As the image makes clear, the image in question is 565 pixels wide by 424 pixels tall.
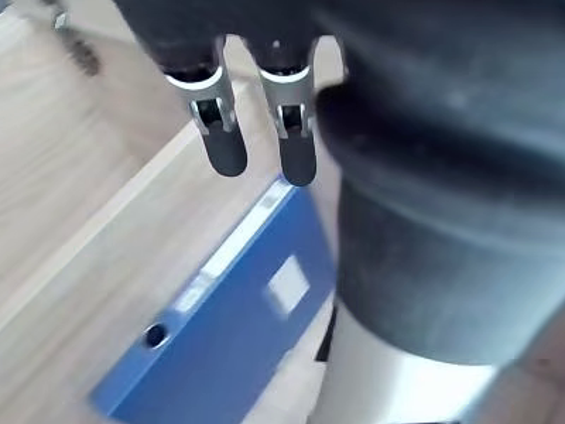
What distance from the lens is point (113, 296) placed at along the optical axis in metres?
0.368

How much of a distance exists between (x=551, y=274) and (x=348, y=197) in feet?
0.165

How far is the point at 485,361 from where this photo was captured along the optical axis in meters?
0.107

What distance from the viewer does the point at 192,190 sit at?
1.303 ft

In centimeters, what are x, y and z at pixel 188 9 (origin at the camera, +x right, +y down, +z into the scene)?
(-1.3, -2.9, 6.7)

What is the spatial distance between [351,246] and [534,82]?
0.185ft

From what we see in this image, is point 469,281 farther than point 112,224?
No

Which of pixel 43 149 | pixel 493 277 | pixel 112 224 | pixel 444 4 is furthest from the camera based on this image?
pixel 43 149

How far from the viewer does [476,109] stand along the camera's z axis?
7.1cm

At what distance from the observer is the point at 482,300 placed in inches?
3.71

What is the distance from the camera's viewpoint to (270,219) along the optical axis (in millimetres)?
438

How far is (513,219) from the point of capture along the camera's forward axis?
0.259 feet

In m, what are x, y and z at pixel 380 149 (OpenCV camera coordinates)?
(0.015, -0.010, 0.065)

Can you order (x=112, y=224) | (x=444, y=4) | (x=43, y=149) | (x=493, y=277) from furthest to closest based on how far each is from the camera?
(x=43, y=149) > (x=112, y=224) > (x=493, y=277) > (x=444, y=4)

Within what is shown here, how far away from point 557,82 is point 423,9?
0.024 m

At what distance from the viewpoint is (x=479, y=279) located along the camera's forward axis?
0.091 metres

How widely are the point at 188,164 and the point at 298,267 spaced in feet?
0.621

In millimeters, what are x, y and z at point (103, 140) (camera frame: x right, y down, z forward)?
(-273, -107, 733)

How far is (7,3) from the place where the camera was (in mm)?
658

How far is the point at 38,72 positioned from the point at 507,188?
0.696 metres

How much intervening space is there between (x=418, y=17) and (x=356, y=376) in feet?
0.337

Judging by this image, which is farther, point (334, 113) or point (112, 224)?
point (112, 224)

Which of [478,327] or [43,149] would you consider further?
[43,149]
